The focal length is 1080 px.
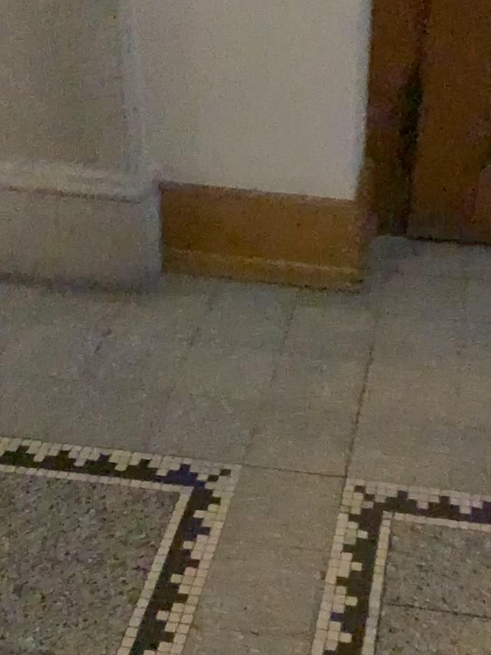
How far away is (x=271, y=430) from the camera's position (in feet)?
7.19

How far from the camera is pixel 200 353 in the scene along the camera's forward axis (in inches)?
95.8

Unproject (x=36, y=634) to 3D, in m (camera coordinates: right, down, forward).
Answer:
(-0.34, 0.49, 1.76)

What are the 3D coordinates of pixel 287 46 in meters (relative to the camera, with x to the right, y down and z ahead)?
(0.09, -0.62, 2.39)

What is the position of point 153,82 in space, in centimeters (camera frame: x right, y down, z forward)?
(-21, -56, 249)

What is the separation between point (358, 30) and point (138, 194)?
0.62 meters

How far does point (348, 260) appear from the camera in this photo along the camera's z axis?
2.61 m

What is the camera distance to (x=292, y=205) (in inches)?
102

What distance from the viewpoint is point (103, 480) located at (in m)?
2.07

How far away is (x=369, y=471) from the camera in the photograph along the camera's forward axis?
208 centimetres

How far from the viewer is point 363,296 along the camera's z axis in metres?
2.63

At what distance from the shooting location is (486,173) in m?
2.72

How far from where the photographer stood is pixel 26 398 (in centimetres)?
229
